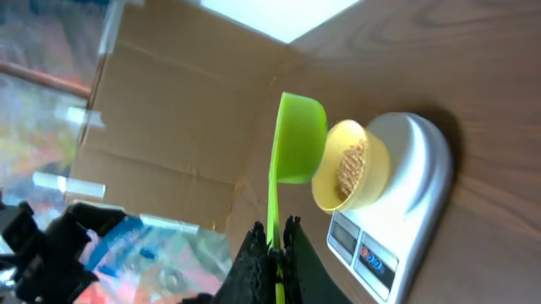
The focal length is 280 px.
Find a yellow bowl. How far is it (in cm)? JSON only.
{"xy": [348, 132], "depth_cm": 37.1}
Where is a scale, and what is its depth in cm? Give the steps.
Location: (378, 236)
Edges: (360, 281), (423, 118)
Size in the image = √((423 − 360)² + (281 − 118)²) = 175 px
Real size ≈ 21.4 cm
Depth = focal length × real size ÷ size in the image = 280 × 21.4 ÷ 175 = 34.2 cm
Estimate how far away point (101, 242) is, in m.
1.043
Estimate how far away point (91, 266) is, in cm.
105.0
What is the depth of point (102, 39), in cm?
91.5
